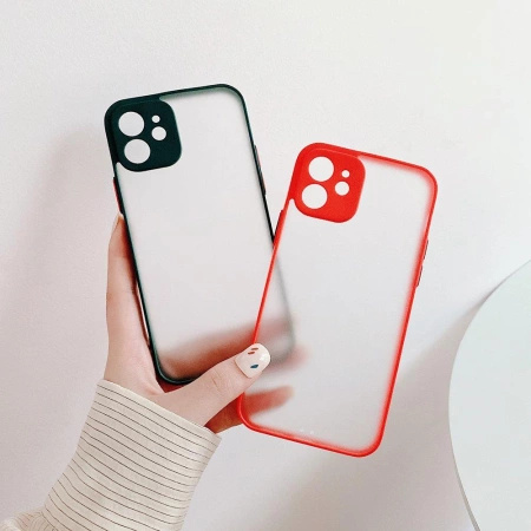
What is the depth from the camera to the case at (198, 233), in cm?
28.8
